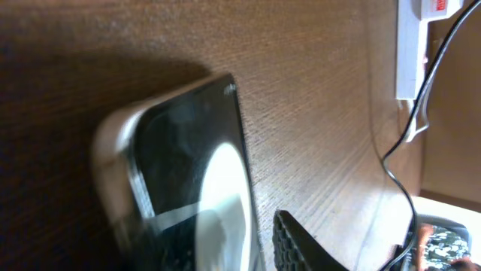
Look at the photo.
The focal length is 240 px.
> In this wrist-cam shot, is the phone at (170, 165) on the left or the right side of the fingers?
left
